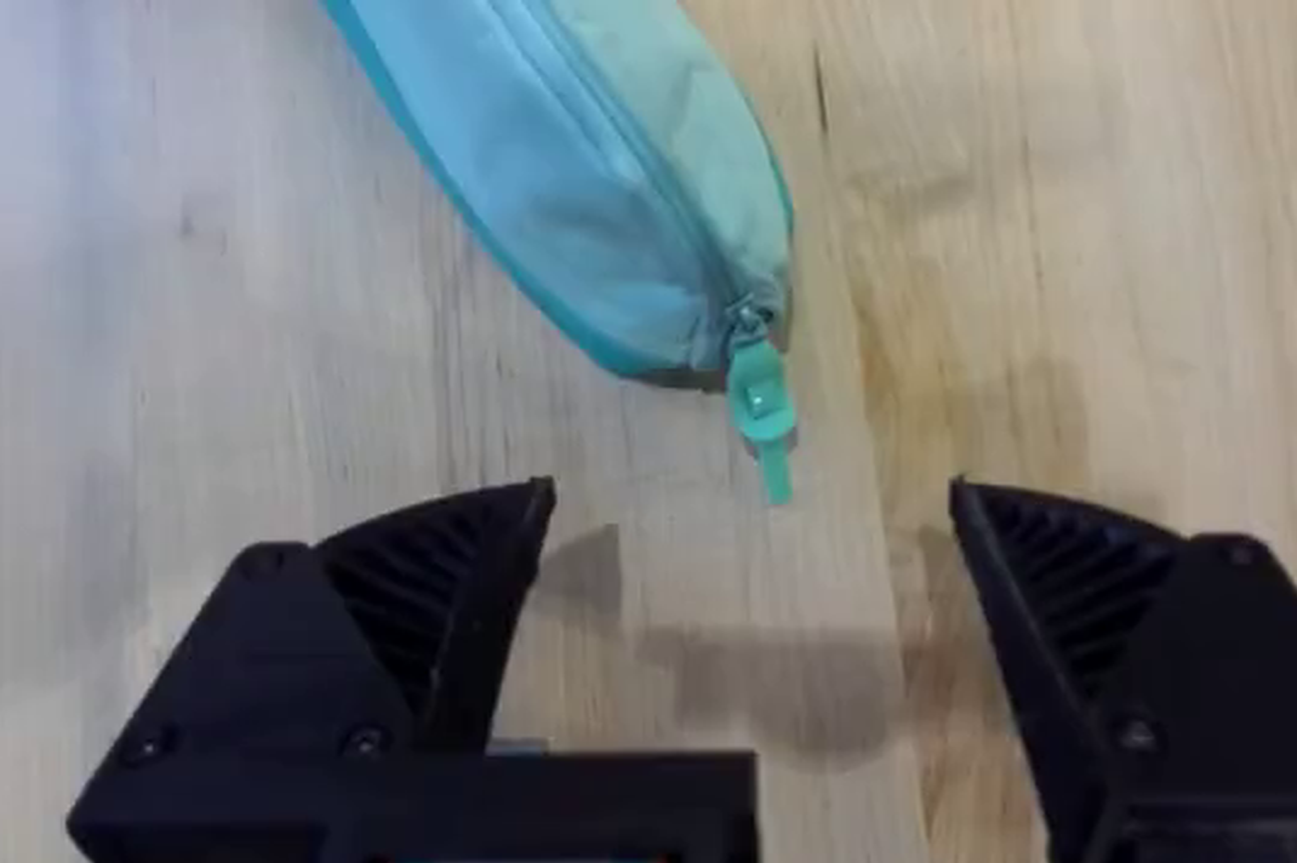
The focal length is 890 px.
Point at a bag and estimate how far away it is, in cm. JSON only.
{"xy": [566, 100], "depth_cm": 20.0}
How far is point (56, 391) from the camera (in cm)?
28.2
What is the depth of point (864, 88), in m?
0.299
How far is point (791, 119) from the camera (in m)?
0.297
